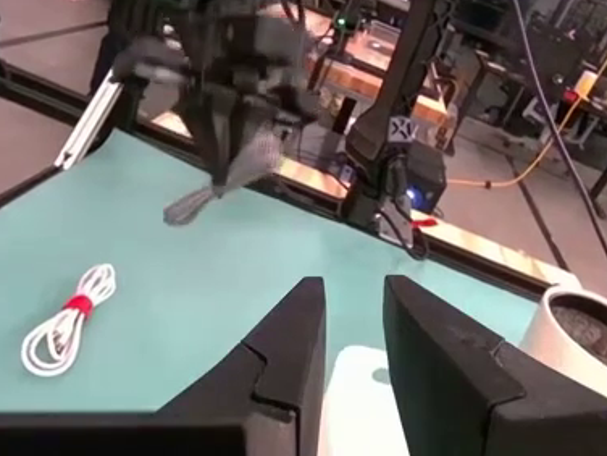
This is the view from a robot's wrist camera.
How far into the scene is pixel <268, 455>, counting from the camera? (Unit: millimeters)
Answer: Roughly 34mm.
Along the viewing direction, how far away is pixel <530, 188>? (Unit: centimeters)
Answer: Roughly 385.2cm.
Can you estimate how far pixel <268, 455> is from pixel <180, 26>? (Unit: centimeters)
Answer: Roughly 42.6cm.
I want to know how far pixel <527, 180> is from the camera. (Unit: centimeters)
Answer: Roughly 397.1cm.
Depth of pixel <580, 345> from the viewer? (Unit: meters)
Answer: Roughly 0.458m.
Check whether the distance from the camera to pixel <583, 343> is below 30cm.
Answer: No.
